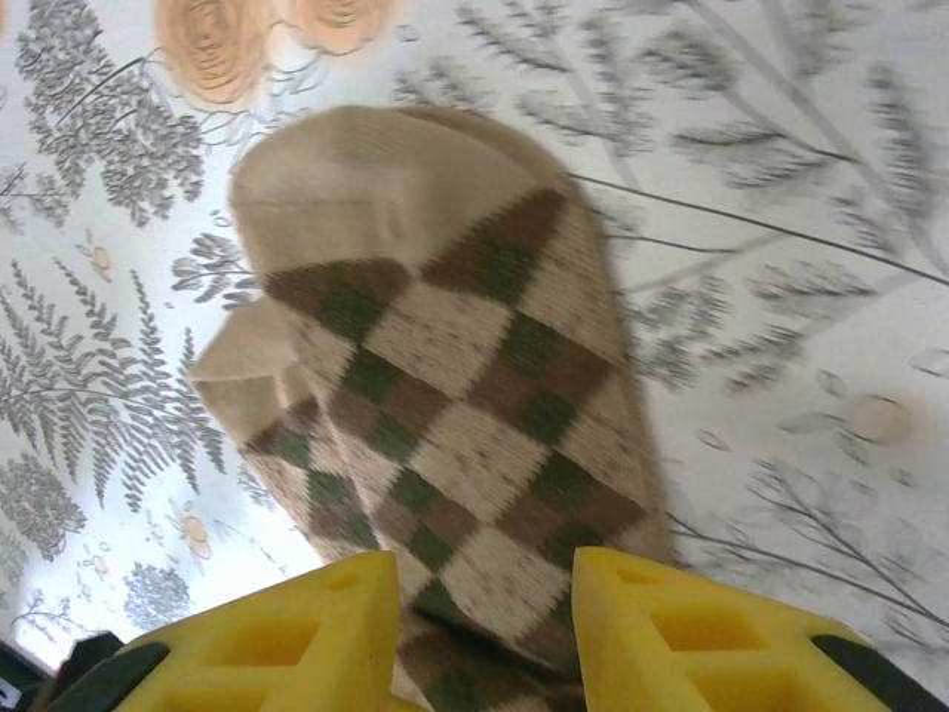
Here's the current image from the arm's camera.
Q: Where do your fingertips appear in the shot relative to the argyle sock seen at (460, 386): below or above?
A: below
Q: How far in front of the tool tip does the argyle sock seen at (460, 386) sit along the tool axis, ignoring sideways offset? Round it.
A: 4 centimeters
